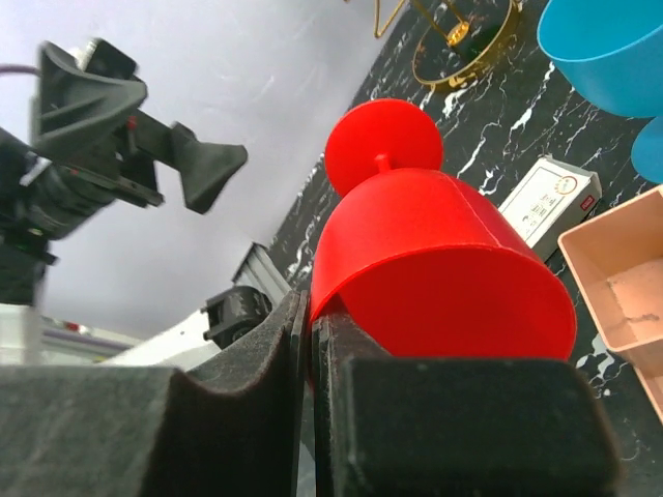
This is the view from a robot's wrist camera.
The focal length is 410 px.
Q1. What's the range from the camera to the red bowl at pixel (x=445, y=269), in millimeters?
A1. Approximately 164 millimeters.

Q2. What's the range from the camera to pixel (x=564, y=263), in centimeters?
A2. The depth is 35.3 centimeters.

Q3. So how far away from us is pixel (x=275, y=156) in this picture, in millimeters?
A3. I'd say 783 millimeters.

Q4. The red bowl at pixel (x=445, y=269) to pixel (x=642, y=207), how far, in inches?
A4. Straight line: 6.9 inches.

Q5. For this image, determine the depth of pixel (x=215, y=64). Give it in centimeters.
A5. 67.5 centimeters from the camera.

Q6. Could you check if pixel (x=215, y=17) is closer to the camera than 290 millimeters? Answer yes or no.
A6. no

